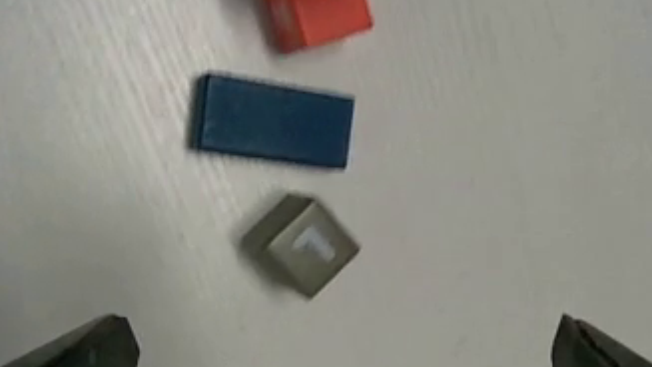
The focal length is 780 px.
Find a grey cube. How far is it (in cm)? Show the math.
Pixel: (298, 242)
Edges: (270, 213), (333, 276)
Apparent span = √((333 − 270)² + (276 − 213)²) = 89 px
Actual span ≈ 3.6 cm
Depth = focal length × actual span / apparent span = 780 × 3.6 / 89 = 31.6 cm
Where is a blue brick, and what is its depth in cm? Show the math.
Pixel: (248, 118)
Edges: (195, 109), (349, 131)
Apparent span = √((349 − 195)² + (131 − 109)²) = 156 px
Actual span ≈ 6.0 cm
Depth = focal length × actual span / apparent span = 780 × 6.0 / 156 = 30.0 cm
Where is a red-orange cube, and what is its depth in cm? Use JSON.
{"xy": [316, 12], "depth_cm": 28.4}
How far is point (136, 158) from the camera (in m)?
0.293
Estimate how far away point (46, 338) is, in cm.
28.8
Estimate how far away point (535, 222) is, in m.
0.369
